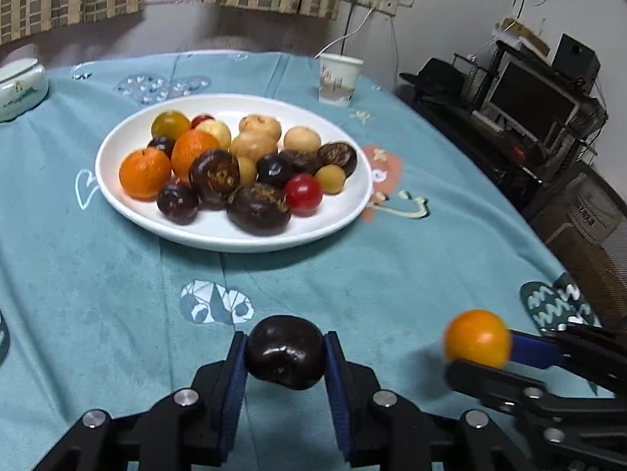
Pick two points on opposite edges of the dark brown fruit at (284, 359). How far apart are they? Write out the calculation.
Real size ≈ 2.7 cm
Opposite edges: (277, 384), (297, 317)
Size in the image = √((297 - 277)² + (384 - 317)²) = 70 px
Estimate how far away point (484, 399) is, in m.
0.106
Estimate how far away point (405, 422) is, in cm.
6.7
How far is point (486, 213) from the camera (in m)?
0.292
